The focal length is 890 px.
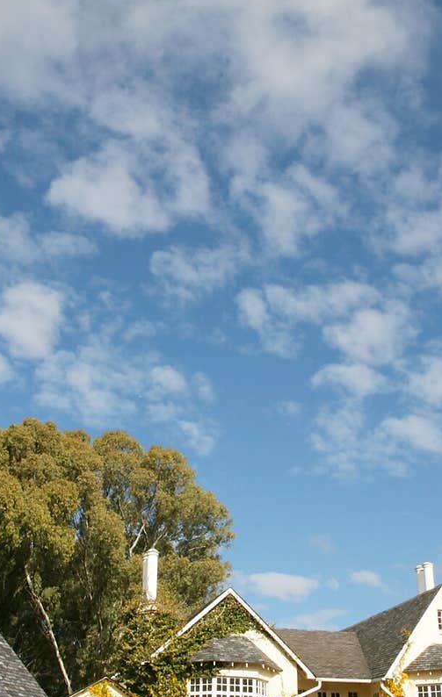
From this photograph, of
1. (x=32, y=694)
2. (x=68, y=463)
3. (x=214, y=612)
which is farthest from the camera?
(x=68, y=463)

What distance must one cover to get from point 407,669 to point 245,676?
21.1 ft

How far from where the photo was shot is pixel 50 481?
37.5 metres

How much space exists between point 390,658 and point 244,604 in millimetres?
6150

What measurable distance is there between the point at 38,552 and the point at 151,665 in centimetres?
858

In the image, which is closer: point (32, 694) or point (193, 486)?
point (32, 694)

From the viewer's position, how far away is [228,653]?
101 ft

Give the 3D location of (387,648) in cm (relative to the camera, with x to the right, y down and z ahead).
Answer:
(658, 1187, 3458)

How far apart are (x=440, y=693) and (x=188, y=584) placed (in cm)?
1399

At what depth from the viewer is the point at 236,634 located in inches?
1265

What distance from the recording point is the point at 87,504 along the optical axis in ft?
132

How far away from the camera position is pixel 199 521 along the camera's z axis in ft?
151

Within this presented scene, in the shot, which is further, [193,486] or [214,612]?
[193,486]

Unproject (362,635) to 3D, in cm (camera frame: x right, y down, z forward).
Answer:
(622, 1267, 3863)

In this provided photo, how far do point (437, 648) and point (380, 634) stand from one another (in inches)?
143

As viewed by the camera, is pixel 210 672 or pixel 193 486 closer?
pixel 210 672

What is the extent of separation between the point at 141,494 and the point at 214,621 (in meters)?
13.6

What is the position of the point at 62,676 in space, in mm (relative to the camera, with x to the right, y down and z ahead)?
(-7408, 15406, 40853)

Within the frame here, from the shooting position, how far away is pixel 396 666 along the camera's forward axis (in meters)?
33.0

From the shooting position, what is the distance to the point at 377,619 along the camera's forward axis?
38647 millimetres

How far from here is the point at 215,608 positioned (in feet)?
107

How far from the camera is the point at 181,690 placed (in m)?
30.8

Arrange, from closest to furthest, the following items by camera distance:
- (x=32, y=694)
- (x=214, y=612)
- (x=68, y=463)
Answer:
1. (x=32, y=694)
2. (x=214, y=612)
3. (x=68, y=463)
